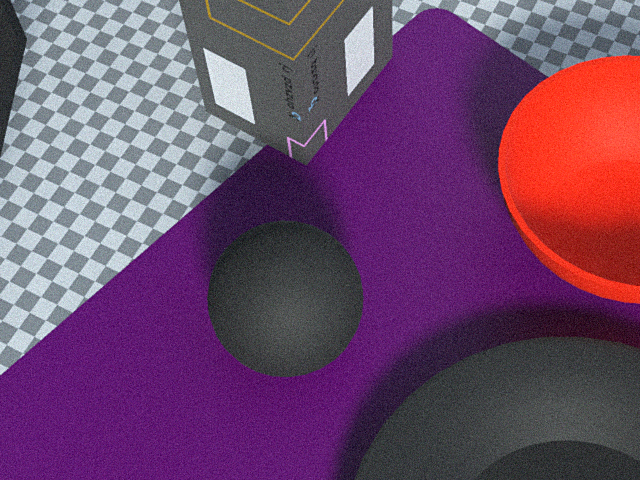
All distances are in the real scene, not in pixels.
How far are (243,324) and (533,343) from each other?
125mm

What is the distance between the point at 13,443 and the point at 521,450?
0.22 m

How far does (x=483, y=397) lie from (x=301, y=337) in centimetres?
8.4

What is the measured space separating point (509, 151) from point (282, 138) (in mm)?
112

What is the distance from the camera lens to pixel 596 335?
1.688ft

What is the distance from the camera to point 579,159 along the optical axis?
551 millimetres

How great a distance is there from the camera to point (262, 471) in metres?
0.49

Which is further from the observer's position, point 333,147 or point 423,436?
point 333,147

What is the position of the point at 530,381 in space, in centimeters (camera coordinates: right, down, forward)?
(8.9, 6.0, 49.0)

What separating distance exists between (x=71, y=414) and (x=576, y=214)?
24.8cm

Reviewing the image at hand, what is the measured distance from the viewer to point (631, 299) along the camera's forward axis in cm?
47.9

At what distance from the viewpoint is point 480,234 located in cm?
54.3

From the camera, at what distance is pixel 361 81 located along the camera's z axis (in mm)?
577

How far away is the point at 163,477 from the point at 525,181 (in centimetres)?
21.0

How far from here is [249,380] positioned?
0.51 m

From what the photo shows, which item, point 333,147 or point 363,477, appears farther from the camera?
point 333,147

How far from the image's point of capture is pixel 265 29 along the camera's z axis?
49.0cm

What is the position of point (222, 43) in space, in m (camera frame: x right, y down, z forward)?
(-0.044, -0.089, 0.522)

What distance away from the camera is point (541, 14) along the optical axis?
60.7cm

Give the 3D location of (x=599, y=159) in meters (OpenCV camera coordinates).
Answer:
(0.134, -0.039, 0.553)
